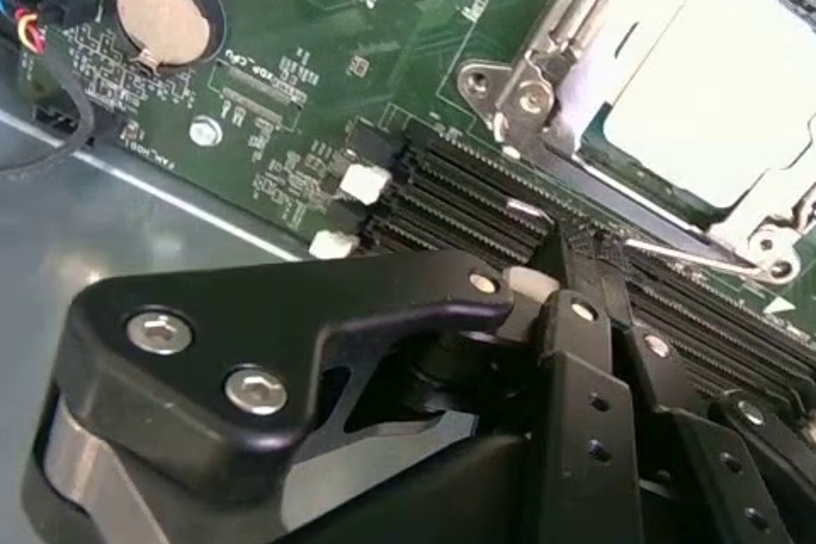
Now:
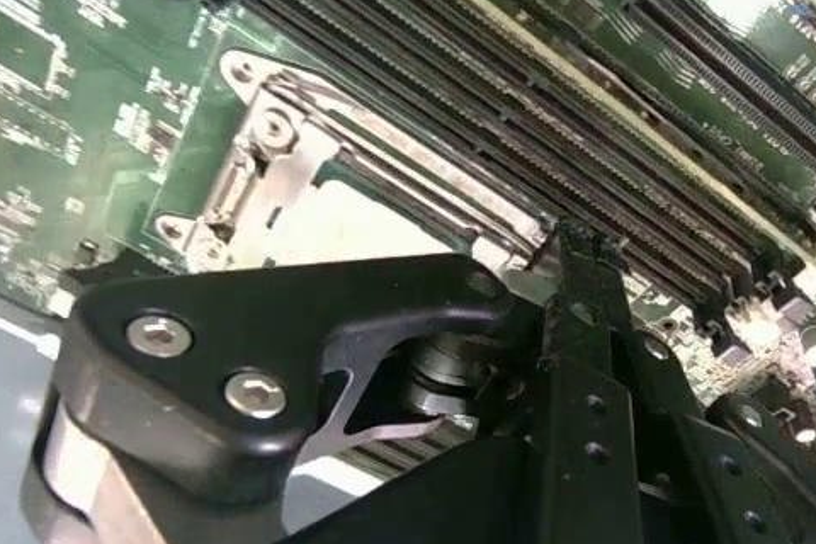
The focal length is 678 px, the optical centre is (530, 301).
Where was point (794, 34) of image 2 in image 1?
out of view
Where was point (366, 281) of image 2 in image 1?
on the gripper
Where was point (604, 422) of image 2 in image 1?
on the gripper
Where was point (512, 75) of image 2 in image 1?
out of view
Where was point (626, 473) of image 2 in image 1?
on the gripper
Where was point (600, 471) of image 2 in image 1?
on the gripper
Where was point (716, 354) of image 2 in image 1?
out of view
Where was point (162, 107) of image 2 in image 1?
out of view
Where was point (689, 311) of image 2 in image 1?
out of view
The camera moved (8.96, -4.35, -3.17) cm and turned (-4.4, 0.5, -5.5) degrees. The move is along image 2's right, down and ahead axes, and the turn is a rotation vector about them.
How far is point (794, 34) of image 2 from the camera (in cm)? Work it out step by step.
In image 1: out of view, so can't triangulate
Depth ≈ 13.7 cm
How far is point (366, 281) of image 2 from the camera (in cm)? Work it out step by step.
In image 1: it moves with the camera, so can't triangulate
Depth ≈ 9.6 cm
